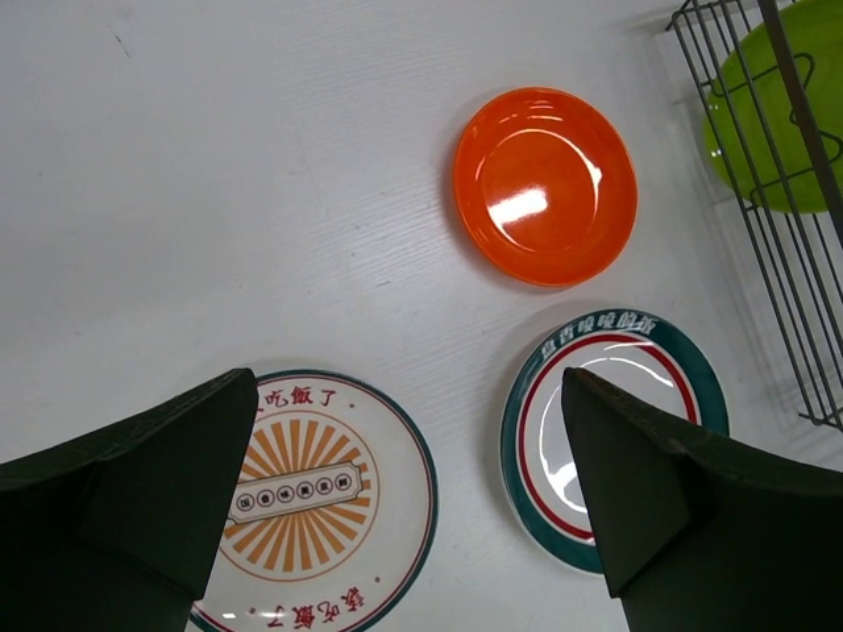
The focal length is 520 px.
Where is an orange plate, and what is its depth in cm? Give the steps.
Position in the image: (545, 191)
Edge pixels: (513, 91), (577, 282)
Span in the image = √((577 − 513)² + (282 − 91)²) = 201 px
Actual span ≈ 15.0 cm
Distance = focal length × actual span / span in the image = 520 × 15.0 / 201 = 38.8 cm
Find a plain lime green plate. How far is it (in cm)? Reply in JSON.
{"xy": [812, 23], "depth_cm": 35.9}
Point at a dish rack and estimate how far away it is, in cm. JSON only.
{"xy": [797, 282], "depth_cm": 45.8}
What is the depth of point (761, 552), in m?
0.061
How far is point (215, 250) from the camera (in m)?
0.338
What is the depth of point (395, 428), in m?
0.359
